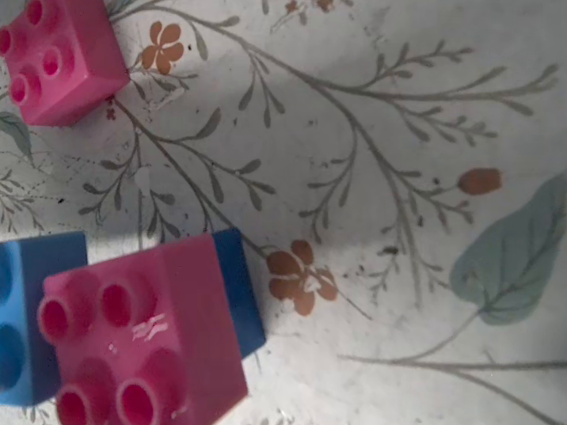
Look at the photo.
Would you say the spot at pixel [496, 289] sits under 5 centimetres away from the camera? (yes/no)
no
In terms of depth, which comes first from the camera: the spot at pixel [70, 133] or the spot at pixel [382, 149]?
the spot at pixel [382, 149]
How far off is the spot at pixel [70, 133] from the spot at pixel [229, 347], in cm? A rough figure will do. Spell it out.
eleven centimetres
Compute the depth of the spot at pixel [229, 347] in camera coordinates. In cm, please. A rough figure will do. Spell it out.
ten centimetres
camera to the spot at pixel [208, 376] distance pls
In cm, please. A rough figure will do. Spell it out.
ten centimetres
